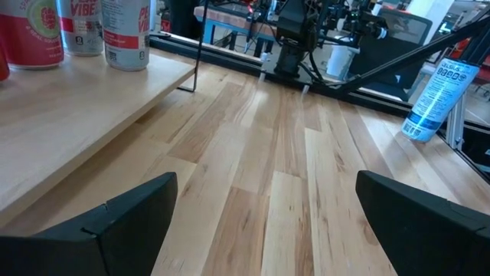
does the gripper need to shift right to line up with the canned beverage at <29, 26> No
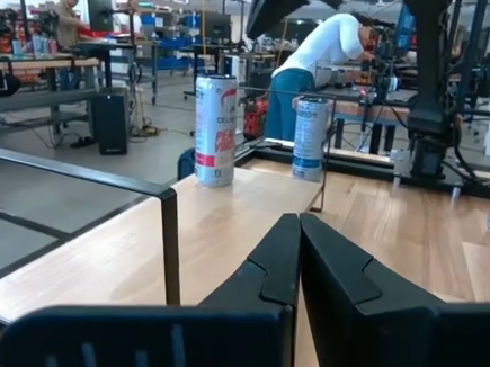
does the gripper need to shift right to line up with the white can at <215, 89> No
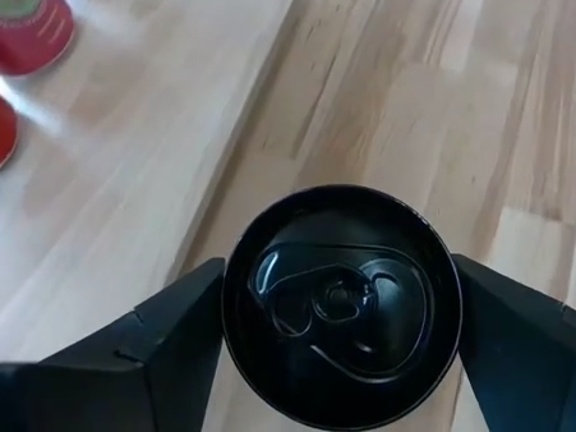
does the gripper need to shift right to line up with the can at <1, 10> No
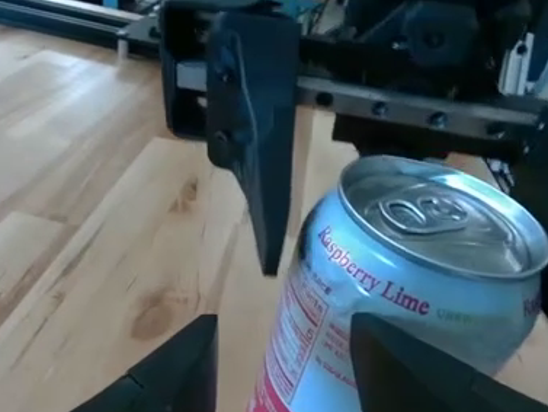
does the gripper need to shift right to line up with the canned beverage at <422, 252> Yes
